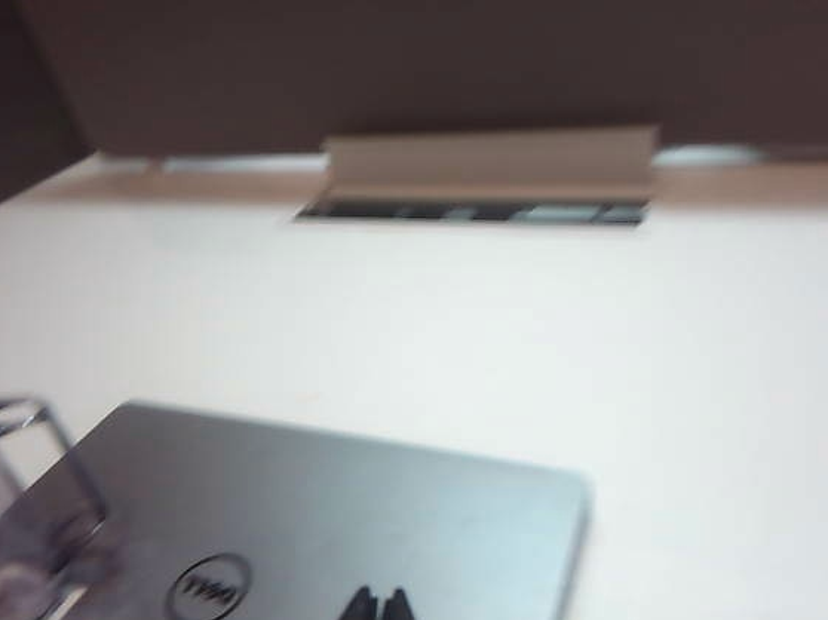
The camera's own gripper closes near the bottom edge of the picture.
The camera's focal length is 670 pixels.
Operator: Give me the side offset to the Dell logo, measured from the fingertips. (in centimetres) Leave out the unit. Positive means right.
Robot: -10.9
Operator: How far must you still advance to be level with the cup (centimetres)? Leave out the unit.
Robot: 17.9
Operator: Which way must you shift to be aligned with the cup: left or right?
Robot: left
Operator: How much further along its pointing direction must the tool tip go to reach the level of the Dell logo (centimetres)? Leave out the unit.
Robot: 15.3
